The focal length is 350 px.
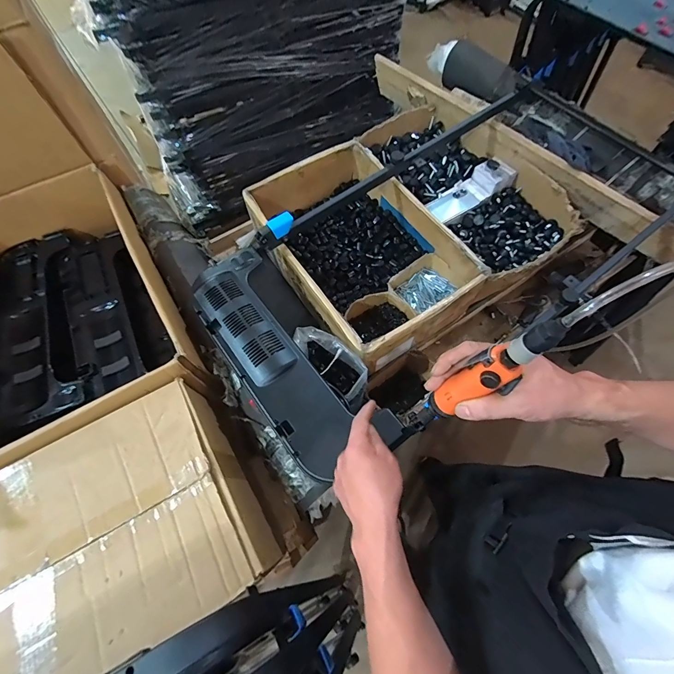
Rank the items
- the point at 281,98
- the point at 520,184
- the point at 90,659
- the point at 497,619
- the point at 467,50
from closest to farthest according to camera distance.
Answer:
the point at 497,619 < the point at 90,659 < the point at 520,184 < the point at 467,50 < the point at 281,98

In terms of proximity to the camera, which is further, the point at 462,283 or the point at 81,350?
the point at 462,283

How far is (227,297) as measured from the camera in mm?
662

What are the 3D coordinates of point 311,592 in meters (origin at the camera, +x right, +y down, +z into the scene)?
(-0.058, 0.580, 0.804)

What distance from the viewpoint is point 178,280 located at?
76.4cm

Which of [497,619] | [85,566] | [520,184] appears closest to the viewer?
[497,619]

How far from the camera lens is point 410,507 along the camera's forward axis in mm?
1295

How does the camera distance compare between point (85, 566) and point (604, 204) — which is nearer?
point (85, 566)

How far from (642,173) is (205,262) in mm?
1039

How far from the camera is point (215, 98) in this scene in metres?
1.325

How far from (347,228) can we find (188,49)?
850mm

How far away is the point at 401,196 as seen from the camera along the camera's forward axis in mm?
874

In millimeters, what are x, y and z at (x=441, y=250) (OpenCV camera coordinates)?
(249, -207, 844)

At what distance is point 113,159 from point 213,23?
0.676 metres

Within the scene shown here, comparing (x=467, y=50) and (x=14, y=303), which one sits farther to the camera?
(x=467, y=50)

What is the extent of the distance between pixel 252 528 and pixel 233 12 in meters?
1.485

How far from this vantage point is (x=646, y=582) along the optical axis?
24.6 cm

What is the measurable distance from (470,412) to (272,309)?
742 mm

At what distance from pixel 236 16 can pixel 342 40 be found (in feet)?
1.351

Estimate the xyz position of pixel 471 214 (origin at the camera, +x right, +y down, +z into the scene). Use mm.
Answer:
(363, -330, 956)

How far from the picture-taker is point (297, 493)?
1.925 ft

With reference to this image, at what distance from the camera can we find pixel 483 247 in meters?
0.929

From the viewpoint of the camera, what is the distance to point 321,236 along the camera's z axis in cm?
98.5
